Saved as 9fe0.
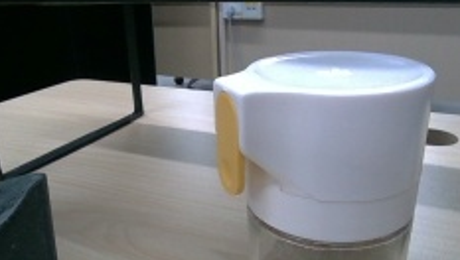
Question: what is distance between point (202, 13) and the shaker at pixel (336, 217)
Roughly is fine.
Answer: 1.75 m.

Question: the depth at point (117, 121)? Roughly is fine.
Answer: 0.43 m.

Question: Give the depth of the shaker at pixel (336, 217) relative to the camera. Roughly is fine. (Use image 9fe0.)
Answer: 0.12 m.

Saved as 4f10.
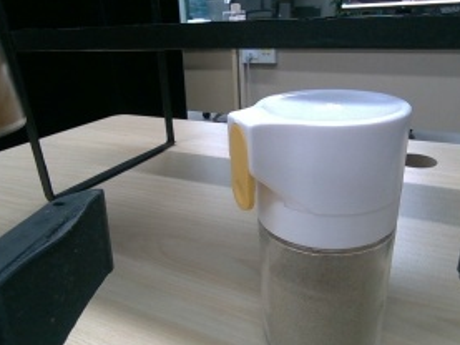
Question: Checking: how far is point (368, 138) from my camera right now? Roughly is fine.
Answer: 0.11 m.

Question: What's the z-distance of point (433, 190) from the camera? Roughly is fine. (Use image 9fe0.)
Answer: 0.30 m.

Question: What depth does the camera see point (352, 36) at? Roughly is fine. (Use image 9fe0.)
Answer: 1.71 m.

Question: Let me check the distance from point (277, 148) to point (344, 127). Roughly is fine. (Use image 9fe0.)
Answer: 0.02 m.

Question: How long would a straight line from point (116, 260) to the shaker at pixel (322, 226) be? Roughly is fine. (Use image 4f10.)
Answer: 0.17 m.

